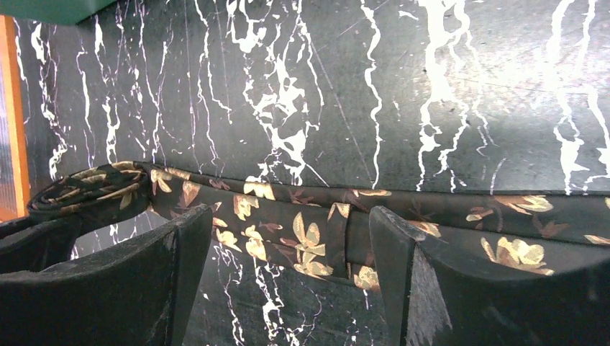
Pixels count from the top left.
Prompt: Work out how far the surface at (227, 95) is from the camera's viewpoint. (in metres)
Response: 0.243 m

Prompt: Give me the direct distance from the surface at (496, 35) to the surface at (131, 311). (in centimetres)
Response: 19.2 cm

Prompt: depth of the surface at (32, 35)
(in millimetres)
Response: 369 mm

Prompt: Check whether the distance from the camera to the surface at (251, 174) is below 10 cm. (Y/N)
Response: N

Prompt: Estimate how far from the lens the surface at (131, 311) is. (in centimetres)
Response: 8.0 cm

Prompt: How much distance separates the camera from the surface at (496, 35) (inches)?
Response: 6.1 in

